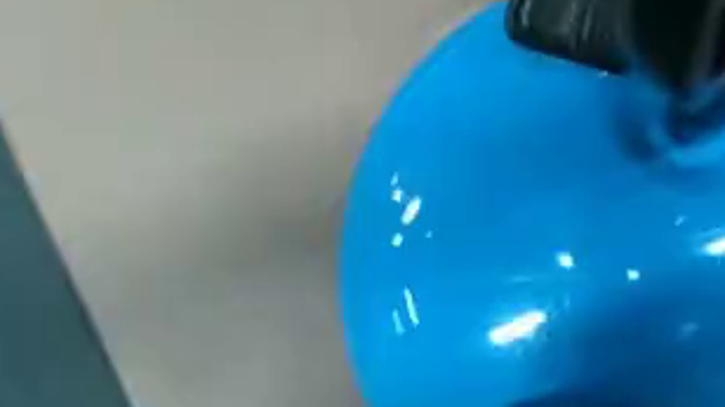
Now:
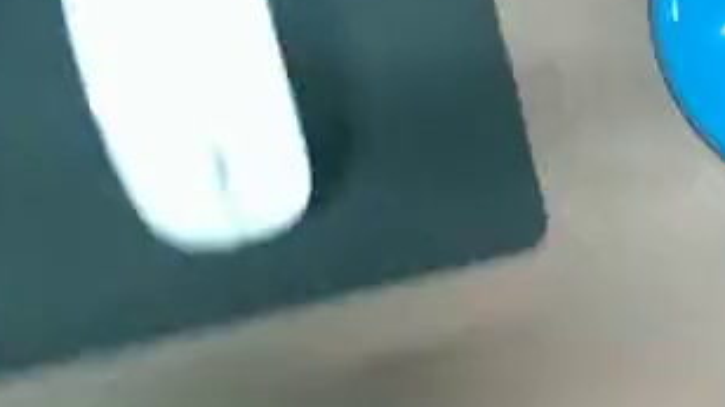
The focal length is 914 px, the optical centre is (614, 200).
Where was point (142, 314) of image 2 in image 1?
out of view
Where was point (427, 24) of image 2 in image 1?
out of view
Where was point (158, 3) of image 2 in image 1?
out of view
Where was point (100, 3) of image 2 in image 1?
out of view
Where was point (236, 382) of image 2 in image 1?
out of view
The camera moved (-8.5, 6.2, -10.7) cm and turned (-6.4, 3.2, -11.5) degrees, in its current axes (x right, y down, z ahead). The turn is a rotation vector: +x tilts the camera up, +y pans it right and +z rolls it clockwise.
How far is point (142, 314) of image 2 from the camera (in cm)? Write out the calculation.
In image 1: out of view, so can't triangulate
Estimated depth ≈ 30.5 cm
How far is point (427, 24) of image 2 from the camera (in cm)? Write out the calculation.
In image 1: out of view, so can't triangulate
Estimated depth ≈ 30.3 cm
